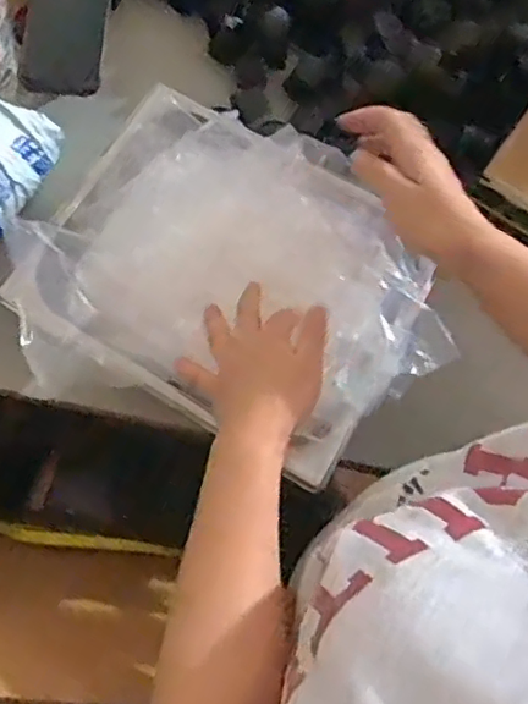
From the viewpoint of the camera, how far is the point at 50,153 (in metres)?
0.676

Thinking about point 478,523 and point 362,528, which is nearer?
point 478,523

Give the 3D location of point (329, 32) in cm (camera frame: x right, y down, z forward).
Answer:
(6.9, -33.7, 70.3)

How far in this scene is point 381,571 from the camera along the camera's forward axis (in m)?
0.328

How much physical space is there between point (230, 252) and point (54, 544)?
12.78 inches

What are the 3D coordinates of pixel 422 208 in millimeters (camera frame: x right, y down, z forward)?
(110, -101, 479)

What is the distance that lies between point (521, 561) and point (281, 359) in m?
0.238

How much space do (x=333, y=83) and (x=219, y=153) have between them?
17.9 centimetres

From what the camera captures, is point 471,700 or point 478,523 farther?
point 478,523

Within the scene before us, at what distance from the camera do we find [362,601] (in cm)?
32.1

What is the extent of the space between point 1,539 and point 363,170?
473mm

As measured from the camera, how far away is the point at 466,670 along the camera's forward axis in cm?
26.0

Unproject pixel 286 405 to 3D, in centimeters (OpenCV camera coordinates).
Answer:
(1.5, 3.6, 49.7)

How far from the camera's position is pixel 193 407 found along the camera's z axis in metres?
0.589

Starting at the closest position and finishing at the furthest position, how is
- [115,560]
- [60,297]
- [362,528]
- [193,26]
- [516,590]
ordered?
[516,590] → [362,528] → [60,297] → [115,560] → [193,26]

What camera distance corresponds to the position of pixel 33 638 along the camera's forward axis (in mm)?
548

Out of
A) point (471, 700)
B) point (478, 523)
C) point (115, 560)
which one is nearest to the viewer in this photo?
point (471, 700)

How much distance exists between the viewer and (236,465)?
47.4cm

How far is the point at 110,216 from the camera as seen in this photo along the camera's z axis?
0.585m

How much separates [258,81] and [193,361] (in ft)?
1.107

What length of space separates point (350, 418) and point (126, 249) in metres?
0.234

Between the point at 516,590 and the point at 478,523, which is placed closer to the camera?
the point at 516,590

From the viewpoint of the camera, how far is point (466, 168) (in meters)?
0.725
